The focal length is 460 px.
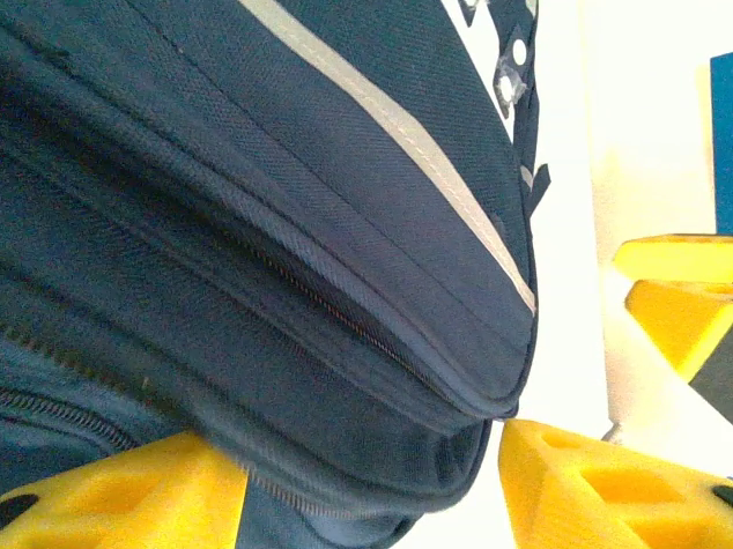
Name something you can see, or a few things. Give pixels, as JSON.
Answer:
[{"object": "bag", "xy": [343, 288]}]

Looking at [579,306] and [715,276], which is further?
[579,306]

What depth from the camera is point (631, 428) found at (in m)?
0.69

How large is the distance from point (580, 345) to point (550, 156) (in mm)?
241

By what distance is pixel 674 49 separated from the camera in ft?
1.81

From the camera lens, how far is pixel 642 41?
0.57 meters

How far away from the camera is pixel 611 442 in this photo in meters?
0.67

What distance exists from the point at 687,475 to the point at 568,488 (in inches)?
0.75

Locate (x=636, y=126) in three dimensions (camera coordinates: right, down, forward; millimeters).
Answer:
(357, -196, 596)

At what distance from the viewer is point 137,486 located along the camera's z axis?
0.07m

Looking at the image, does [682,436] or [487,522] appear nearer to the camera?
[487,522]

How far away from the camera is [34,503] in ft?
0.20

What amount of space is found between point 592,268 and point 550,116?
0.727ft

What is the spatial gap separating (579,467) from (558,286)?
491 millimetres

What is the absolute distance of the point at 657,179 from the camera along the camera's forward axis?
59.5 cm

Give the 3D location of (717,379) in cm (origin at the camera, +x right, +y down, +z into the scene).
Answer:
(12.9, 3.9, 16.5)

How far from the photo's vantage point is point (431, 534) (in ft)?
1.11

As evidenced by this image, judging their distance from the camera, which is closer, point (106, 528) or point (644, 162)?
point (106, 528)
